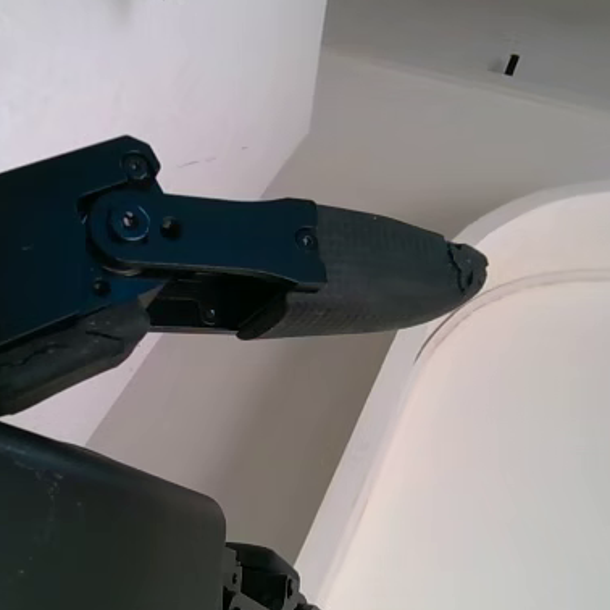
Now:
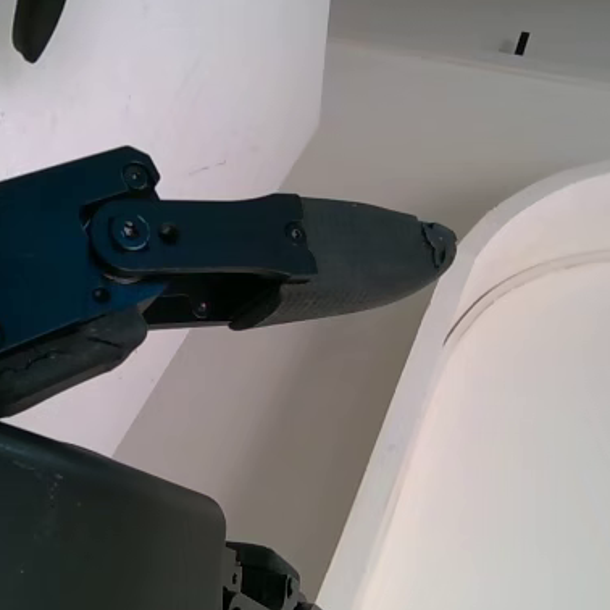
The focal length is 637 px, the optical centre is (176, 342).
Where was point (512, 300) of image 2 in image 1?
[488, 314]
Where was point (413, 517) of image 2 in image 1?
[381, 519]
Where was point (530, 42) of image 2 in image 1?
[519, 64]
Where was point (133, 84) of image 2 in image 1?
[127, 72]
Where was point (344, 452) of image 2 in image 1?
[317, 453]
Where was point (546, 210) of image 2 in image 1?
[525, 227]
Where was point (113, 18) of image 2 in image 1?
[111, 5]
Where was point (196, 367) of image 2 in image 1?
[175, 362]
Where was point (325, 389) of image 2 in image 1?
[301, 391]
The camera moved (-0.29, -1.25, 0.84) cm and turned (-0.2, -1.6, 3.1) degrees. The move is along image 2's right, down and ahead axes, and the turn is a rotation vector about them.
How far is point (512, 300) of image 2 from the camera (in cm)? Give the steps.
In image 1: (488, 314)
Lens distortion: small
Without the rotation = (488, 314) rotated by (0.2, 1.6, -3.1) degrees = (508, 294)
Disparity in y = 294 − 300 = -6 px, too small to triangulate
Depth by eye ≈ 109.9 cm
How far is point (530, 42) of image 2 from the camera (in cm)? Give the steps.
In image 1: (519, 64)
Lens distortion: small
Without the rotation = (519, 64) rotated by (0.2, 1.6, -3.1) degrees = (527, 38)
Disparity in y = 38 − 42 = -4 px, too small to triangulate
Depth by eye ≈ 148.9 cm
